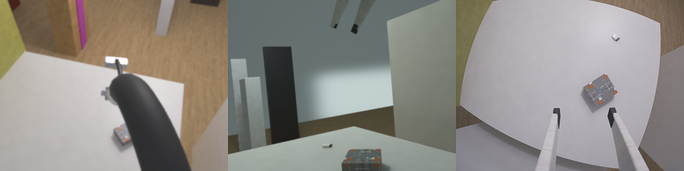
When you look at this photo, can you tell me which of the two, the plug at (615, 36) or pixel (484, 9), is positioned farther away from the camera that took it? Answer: pixel (484, 9)
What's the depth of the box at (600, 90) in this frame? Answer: 40.8 cm
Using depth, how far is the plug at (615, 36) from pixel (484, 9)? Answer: 80.7 cm
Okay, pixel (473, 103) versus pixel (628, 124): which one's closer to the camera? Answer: pixel (628, 124)
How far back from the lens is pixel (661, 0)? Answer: 111.3 cm
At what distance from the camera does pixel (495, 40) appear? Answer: 51.5 cm
